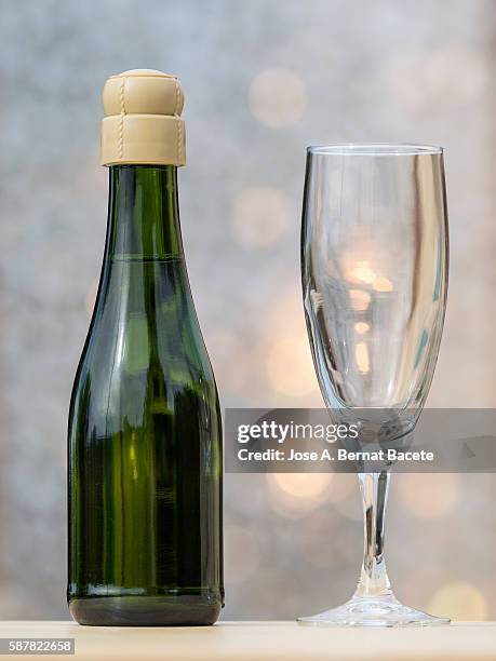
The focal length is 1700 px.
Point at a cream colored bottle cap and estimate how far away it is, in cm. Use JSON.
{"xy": [143, 119], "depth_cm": 64.3}
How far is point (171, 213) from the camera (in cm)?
66.0
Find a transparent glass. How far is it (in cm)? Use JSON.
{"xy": [374, 316], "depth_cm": 61.4}
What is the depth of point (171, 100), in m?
0.647
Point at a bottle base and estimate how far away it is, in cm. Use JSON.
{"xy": [145, 610], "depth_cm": 63.2}
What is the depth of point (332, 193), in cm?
62.6
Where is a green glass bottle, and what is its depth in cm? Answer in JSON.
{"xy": [146, 421], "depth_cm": 64.6}
